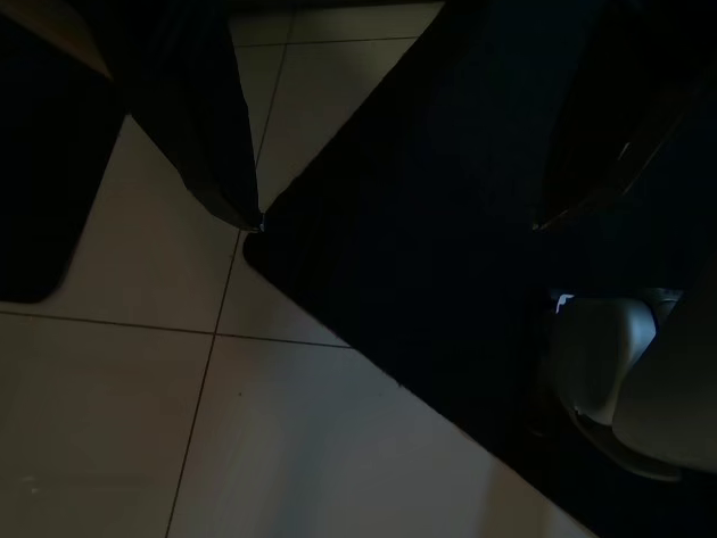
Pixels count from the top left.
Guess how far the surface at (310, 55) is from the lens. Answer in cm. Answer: 85.6
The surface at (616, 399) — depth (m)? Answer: 0.258
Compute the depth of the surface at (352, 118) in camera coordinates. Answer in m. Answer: 0.781
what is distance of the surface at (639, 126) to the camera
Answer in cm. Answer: 7.3
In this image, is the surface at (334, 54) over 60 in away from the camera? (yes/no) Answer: No
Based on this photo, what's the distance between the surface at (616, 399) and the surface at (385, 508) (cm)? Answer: 39.0
